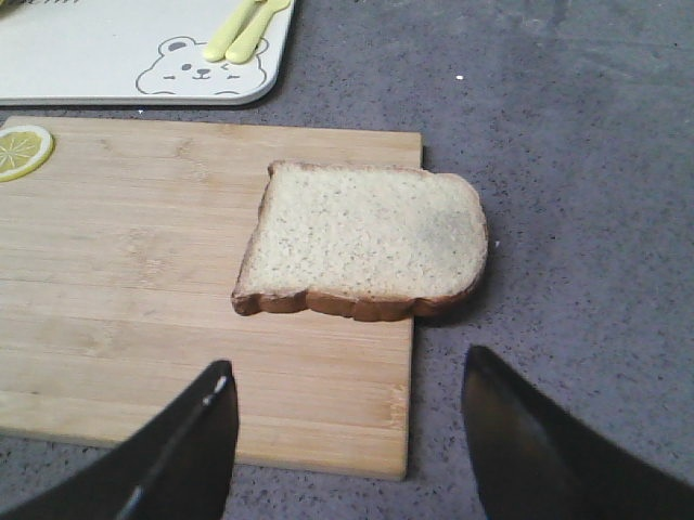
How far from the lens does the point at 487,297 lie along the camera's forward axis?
0.319 m

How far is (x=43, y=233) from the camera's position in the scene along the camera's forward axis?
34.8cm

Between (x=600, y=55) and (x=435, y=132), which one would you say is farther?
(x=600, y=55)

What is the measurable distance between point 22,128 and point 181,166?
0.136 metres

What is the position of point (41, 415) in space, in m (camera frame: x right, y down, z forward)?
(-0.153, 0.085, 0.272)

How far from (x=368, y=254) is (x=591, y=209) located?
0.534 feet

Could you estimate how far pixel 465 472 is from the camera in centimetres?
25.8

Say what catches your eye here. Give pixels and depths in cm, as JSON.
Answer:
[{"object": "grey table", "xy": [564, 163], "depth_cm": 38.7}, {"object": "bread", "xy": [363, 242], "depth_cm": 31.0}, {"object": "cutting board", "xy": [164, 282], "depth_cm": 32.0}, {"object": "bear drawing", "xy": [201, 65], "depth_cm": 48.3}]

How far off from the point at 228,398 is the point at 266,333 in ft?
0.645

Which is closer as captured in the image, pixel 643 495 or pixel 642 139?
pixel 643 495

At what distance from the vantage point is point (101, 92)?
46.1 centimetres

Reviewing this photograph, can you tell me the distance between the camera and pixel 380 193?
1.093 ft

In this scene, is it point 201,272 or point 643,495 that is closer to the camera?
point 643,495

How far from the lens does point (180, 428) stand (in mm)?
84

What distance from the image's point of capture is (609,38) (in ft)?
1.592

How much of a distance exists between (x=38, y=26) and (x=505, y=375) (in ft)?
1.988

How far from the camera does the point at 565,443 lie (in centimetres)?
7.5

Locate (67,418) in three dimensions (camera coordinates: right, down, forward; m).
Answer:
(-0.138, 0.086, 0.270)
